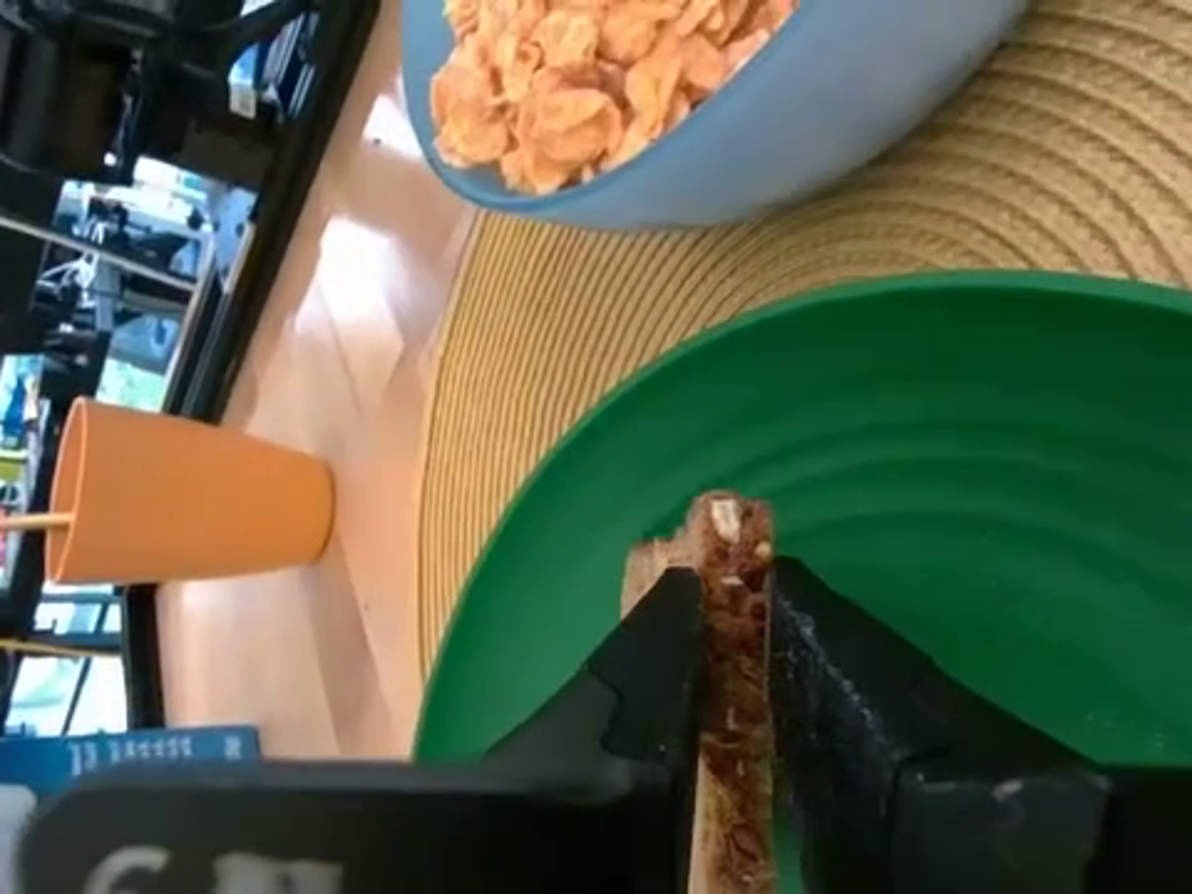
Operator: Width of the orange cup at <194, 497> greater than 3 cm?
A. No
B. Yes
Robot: B. Yes
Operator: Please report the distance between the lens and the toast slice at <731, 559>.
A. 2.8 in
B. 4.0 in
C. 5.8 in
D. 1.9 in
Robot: B. 4.0 in
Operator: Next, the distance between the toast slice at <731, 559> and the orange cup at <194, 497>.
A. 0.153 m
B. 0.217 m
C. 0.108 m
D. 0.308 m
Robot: D. 0.308 m
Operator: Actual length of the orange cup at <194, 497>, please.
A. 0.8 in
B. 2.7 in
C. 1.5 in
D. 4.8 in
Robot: D. 4.8 in
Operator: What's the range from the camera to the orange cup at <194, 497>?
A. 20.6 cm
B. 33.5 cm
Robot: B. 33.5 cm
